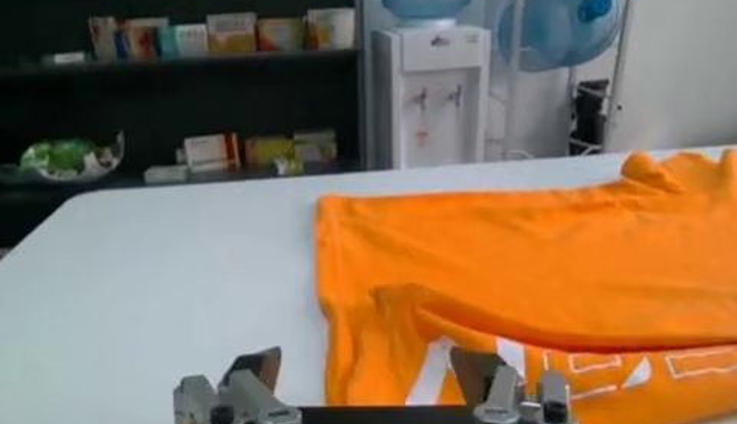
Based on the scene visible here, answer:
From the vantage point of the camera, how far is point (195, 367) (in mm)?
294

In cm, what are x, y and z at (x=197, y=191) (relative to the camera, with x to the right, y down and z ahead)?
(-19.7, -2.3, 57.3)

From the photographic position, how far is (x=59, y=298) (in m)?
0.37

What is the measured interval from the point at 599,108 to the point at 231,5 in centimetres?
131.5

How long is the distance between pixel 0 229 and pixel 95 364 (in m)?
1.97

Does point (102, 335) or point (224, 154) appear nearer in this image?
point (102, 335)

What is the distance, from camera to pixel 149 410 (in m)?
0.26

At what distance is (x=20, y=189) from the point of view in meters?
1.59

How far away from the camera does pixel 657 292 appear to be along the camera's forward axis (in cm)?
35.2

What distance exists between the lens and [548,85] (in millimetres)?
1933

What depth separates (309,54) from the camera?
1.53m

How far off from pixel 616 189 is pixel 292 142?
1376mm

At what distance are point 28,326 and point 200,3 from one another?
1561 mm

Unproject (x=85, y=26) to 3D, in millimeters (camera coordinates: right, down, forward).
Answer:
(-933, -606, 1642)

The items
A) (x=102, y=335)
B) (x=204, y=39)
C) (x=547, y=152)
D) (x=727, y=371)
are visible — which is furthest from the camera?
(x=547, y=152)

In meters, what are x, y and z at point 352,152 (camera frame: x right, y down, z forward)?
(-0.062, -0.215, 1.874)

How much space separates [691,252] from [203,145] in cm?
158.2

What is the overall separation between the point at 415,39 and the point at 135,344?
1285 millimetres

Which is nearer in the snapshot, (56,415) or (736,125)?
(56,415)

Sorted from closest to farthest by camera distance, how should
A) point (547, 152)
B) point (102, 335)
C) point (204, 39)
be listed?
point (102, 335), point (204, 39), point (547, 152)

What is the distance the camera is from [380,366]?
0.28 metres

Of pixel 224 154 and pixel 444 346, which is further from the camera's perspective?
pixel 224 154

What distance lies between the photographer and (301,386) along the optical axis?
276 mm
